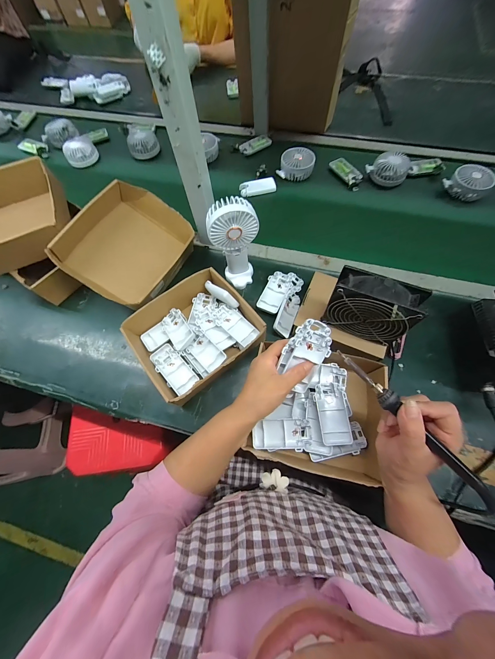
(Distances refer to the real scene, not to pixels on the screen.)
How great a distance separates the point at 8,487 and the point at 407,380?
4.942 ft

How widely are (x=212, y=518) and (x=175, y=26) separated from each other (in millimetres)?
556

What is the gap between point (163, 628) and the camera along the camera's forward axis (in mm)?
160

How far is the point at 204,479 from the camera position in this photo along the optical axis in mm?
351

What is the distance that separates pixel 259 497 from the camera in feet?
0.998

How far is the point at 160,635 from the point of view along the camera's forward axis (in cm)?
15.7

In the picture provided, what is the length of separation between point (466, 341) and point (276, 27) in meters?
0.808

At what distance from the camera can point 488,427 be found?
0.387 m

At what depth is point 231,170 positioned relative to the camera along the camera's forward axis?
0.709 meters

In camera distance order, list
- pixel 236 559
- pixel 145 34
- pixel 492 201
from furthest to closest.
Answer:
pixel 492 201
pixel 145 34
pixel 236 559

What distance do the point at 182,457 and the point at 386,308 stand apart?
35.1cm

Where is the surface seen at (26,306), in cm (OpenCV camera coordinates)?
(-50.2, -5.3, 55.3)

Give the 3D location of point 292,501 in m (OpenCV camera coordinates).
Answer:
(0.056, 0.217, 0.307)

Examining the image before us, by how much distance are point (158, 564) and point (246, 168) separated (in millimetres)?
836

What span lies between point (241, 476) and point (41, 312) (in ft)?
1.845

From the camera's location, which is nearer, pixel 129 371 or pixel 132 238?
pixel 129 371

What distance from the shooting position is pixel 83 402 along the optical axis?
46.3 centimetres

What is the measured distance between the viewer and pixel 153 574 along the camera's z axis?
0.635ft

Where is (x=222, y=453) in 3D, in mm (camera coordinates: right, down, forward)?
(-34, 172, 337)

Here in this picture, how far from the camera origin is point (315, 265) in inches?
21.65

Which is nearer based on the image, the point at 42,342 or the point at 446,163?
the point at 42,342

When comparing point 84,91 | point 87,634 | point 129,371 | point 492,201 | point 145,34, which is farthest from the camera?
point 84,91
